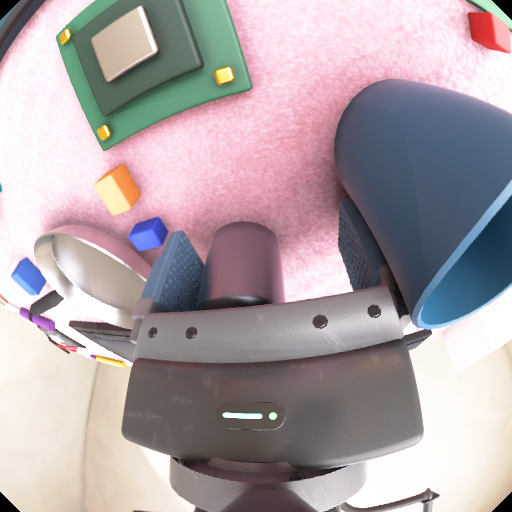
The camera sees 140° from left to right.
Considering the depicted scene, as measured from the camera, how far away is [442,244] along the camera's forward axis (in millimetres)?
34

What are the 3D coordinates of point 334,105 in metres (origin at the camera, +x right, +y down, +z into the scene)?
(0.040, -0.076, 0.082)

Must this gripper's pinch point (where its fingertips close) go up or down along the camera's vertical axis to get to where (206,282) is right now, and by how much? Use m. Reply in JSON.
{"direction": "down", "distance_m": 0.027}

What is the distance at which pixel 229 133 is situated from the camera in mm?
96

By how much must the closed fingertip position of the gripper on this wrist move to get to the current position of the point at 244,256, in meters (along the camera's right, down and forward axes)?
(-0.011, 0.012, -0.013)

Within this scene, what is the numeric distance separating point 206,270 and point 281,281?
0.148ft

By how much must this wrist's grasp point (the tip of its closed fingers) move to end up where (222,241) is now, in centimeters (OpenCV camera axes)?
(-2.6, 0.3, -0.1)

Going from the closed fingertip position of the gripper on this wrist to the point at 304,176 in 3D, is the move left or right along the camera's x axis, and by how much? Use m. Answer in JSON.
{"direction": "right", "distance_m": 0.023}

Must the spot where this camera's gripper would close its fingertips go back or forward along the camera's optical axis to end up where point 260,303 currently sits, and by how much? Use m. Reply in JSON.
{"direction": "back", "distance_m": 0.029}

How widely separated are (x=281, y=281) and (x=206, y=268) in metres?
0.046

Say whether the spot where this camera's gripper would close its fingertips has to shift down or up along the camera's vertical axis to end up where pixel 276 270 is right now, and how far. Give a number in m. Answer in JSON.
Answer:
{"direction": "down", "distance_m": 0.020}

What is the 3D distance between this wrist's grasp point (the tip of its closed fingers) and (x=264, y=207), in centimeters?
1.9

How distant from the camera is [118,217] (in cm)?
13.4

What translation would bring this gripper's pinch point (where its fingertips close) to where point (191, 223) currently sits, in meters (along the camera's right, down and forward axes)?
(-0.050, -0.011, 0.009)

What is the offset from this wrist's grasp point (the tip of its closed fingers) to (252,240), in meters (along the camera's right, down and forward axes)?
(-0.007, 0.002, -0.003)

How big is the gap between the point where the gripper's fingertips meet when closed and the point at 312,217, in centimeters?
3.6

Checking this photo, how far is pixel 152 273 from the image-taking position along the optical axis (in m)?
0.103

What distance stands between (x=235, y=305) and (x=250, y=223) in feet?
0.195

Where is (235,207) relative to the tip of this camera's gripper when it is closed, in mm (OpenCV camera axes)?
(-18, -19, 0)

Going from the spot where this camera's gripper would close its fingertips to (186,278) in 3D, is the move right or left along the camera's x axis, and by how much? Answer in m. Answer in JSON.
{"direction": "left", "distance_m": 0.047}
